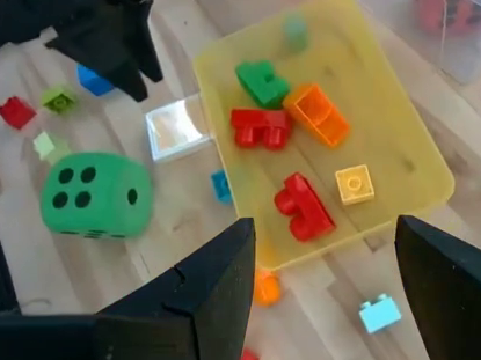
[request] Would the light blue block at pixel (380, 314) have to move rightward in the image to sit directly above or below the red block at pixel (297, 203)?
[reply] No.
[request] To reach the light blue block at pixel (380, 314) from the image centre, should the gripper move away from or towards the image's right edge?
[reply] Towards.
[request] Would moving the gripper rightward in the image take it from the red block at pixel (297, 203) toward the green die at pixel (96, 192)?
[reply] No.
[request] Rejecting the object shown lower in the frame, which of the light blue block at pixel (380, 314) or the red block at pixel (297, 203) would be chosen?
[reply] The red block.
